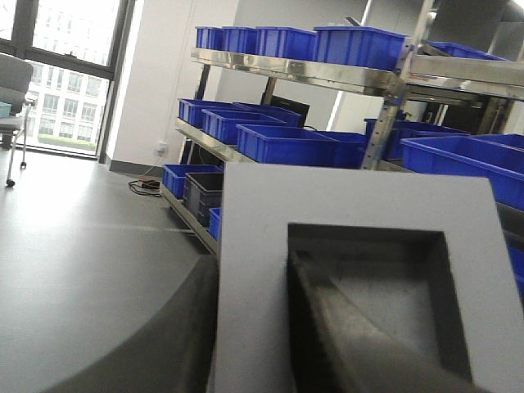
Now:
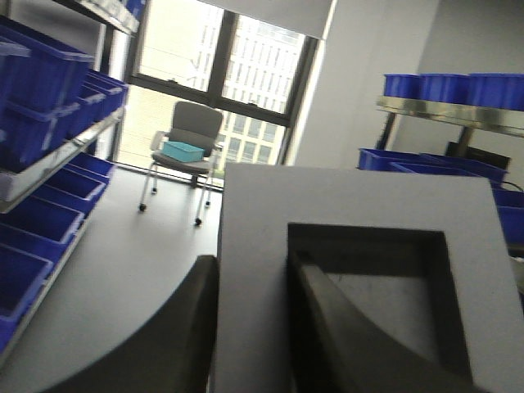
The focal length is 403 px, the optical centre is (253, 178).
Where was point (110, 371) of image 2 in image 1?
on the gripper
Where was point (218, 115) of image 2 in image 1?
[27, 66]
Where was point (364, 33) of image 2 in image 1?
out of view
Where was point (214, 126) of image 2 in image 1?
[23, 79]
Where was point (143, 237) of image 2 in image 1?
out of view
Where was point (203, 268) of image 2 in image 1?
on the gripper
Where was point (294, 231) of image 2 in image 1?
moved
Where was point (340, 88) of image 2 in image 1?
[161, 40]
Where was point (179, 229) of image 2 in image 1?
out of view
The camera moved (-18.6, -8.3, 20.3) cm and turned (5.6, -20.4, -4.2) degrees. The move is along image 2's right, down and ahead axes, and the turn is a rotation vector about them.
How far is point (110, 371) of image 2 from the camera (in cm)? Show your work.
In image 1: it moves with the camera, so can't triangulate
Estimated depth ≈ 6.3 cm
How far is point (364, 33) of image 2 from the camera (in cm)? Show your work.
In image 1: out of view, so can't triangulate
Estimated depth ≈ 369.9 cm
